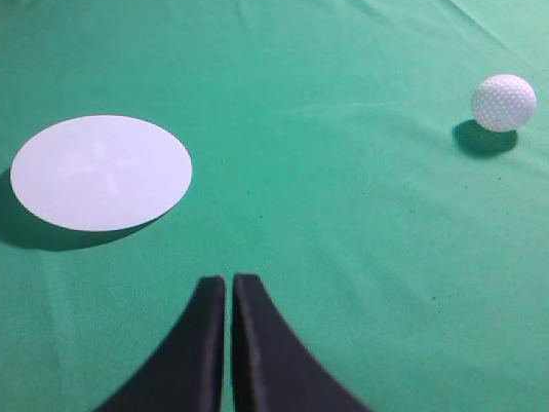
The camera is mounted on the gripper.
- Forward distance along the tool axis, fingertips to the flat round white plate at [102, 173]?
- 0.220 m
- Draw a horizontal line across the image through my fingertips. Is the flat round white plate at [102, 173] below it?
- no
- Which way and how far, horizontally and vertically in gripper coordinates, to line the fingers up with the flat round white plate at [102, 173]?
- left 0.085 m, down 0.045 m
